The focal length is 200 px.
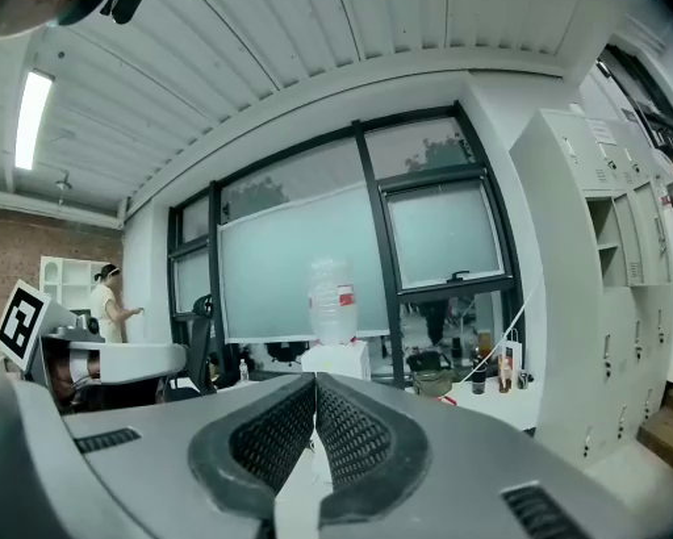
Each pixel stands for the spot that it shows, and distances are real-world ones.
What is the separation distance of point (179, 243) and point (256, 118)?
73.60 inches

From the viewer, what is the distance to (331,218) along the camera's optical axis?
1619 millimetres

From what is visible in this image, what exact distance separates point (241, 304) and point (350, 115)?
202.9cm

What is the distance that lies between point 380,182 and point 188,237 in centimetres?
236.9

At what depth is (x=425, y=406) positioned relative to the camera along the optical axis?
0.228ft

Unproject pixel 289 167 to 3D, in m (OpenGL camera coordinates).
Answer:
(-0.440, 1.003, -1.792)

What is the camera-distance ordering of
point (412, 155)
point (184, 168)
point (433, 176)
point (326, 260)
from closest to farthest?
point (326, 260) → point (433, 176) → point (412, 155) → point (184, 168)

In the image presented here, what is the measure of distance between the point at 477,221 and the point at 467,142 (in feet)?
2.35

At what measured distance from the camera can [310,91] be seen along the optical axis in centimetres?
132.9

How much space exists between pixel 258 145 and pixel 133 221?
239.2 centimetres

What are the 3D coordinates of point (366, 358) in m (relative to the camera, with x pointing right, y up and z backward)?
(0.165, -0.477, -1.017)

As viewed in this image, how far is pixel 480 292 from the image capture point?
4.116 feet

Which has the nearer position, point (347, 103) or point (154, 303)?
point (347, 103)

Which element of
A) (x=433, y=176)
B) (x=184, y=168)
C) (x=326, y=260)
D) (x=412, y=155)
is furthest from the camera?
(x=184, y=168)

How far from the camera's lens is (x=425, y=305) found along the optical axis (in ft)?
4.92

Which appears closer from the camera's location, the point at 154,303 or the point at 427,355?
the point at 427,355

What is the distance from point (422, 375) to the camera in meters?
1.18

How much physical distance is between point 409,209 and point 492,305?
100.7cm

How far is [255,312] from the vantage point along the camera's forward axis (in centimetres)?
175.9

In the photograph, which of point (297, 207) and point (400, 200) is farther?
point (297, 207)

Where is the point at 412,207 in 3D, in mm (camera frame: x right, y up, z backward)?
(582, 477, -1462)

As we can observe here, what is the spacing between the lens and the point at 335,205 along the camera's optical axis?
1.62 metres

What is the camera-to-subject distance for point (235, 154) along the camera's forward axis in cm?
167.8
